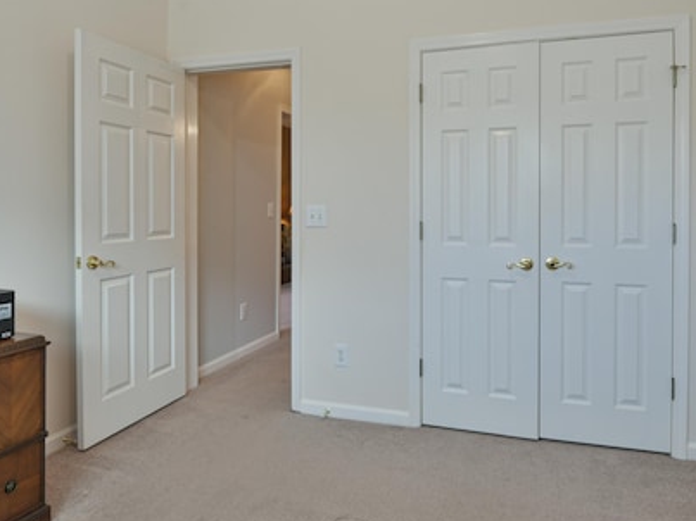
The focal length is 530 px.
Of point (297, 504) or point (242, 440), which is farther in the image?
point (242, 440)

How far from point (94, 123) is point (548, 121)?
2199 millimetres

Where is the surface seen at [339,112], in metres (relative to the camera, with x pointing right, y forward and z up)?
(-0.04, 2.88, 0.82)

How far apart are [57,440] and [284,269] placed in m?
5.48

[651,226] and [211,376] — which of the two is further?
[211,376]

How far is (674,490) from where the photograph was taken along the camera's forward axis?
2.14m

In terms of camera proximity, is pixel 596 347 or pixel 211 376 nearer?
pixel 596 347

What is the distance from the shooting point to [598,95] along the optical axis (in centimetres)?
238

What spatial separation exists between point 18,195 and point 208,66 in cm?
128

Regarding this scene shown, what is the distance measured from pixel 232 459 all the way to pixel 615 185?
221cm

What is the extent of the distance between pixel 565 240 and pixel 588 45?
952 mm

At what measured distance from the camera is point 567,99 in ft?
7.98

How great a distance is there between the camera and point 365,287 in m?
2.93

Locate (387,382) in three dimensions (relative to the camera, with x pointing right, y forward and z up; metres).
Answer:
(0.23, 2.92, -0.66)

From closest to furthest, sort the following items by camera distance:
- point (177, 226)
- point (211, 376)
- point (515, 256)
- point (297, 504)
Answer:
point (297, 504) < point (515, 256) < point (177, 226) < point (211, 376)

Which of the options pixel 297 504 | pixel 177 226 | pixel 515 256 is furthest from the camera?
pixel 177 226

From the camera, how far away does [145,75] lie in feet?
9.49

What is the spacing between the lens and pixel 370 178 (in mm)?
2854

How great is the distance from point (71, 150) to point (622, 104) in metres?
2.70

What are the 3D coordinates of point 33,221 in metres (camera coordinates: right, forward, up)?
(-1.45, 2.58, 0.19)

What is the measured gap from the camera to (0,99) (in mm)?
2372

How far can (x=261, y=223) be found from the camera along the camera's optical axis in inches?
177

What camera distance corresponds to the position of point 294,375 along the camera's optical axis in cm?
310
